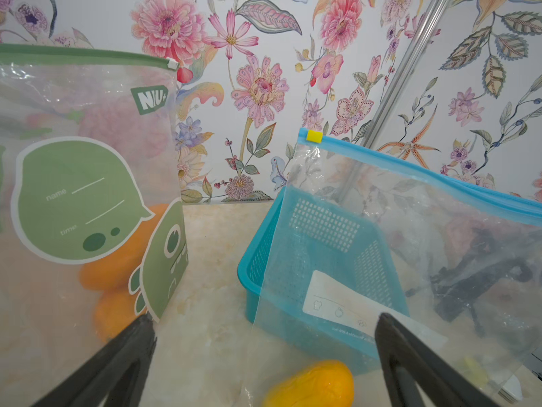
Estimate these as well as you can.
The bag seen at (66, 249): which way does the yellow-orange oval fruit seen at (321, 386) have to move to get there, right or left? Left
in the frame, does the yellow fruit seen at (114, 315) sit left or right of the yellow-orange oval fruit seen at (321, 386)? Left
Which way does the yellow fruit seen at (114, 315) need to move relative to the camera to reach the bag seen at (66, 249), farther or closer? Closer
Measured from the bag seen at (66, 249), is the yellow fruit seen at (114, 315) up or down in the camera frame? Down
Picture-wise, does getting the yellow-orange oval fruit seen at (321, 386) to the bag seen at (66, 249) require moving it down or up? Up
